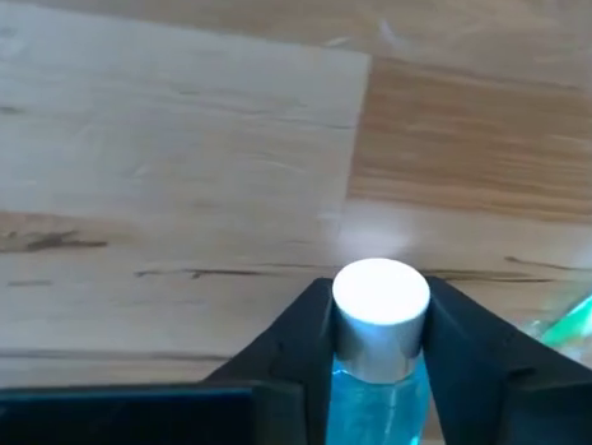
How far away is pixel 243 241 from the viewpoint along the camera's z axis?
0.336 feet

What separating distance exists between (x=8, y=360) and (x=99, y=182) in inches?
2.99

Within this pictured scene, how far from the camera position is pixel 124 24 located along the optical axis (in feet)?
0.25

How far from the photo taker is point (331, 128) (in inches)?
3.32

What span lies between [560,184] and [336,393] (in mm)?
71

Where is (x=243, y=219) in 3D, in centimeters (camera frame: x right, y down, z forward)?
(-1.2, -0.1, 9.9)

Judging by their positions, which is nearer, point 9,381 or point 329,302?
point 329,302

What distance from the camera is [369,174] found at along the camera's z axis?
0.293 ft

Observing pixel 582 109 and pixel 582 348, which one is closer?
pixel 582 109

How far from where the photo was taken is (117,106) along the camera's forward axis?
0.09m

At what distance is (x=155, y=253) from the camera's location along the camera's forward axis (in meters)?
0.11

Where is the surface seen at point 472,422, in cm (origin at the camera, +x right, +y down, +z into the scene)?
(3.0, 3.4, 6.7)

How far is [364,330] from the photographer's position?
3.34 inches

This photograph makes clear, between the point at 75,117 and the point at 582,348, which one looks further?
the point at 582,348

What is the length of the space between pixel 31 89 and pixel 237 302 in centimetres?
6.6

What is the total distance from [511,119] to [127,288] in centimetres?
10.2

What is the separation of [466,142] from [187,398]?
0.07m

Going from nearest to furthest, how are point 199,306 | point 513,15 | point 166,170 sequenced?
1. point 513,15
2. point 166,170
3. point 199,306

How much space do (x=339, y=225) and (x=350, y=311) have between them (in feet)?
0.07

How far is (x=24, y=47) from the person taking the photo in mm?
81

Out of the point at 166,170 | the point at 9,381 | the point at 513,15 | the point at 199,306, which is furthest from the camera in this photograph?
the point at 9,381

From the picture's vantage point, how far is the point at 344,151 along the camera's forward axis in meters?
0.09

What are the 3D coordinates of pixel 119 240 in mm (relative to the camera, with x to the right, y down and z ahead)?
(-42, 4, 105)
